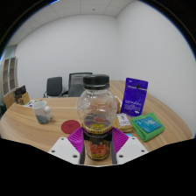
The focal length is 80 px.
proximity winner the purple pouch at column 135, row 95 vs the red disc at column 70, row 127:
The red disc
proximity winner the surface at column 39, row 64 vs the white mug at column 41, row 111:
The white mug at column 41, row 111
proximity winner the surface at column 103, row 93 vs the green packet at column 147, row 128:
The surface at column 103, row 93
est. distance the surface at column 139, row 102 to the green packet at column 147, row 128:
14.2 cm
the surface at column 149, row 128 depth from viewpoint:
24.1 cm
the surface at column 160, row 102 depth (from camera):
52.8 cm
